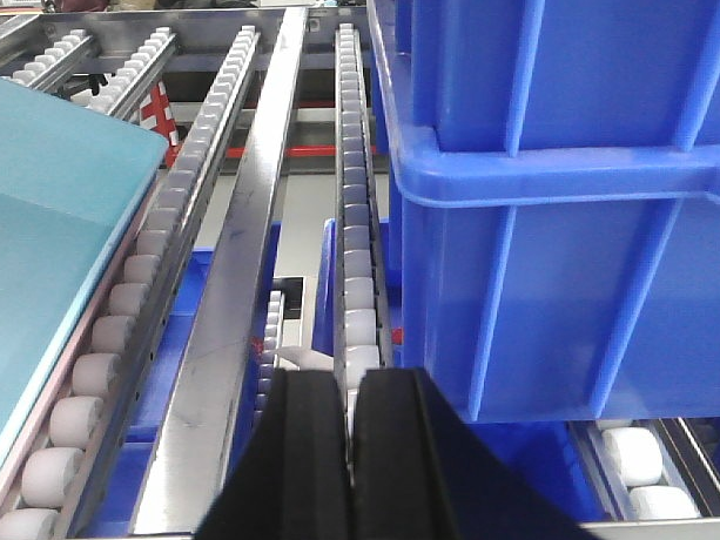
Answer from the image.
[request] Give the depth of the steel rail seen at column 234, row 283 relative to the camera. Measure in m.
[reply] 0.427 m
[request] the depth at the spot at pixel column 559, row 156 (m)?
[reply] 0.224 m
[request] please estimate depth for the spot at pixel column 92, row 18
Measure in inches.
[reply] 43.8 in
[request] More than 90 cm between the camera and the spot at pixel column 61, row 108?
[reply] nope
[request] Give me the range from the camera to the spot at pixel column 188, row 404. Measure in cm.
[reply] 30.9 cm
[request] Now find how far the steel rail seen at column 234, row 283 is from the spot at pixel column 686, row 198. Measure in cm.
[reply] 29.7 cm
